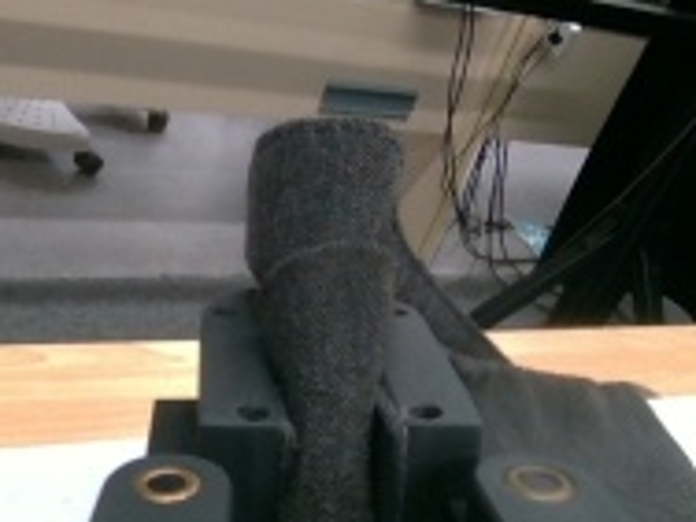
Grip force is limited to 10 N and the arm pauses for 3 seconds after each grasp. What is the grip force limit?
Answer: The grip force limit is 10 N.
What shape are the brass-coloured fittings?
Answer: Round, like rings.
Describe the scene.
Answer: A dark gripper holds a folded piece of dark grey fabric above a light wooden surface. Behind it are a beige panel, a grey floor and some loose black cables. Part of a pale object with dark wheels shows at the left.
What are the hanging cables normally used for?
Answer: Carrying power or data.
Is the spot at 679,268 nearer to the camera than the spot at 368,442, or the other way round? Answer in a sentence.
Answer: The nearer to the camera, of the spot at 368,442 and the spot at 679,268, is the spot at 368,442.
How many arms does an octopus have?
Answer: An octopus has eight arms.
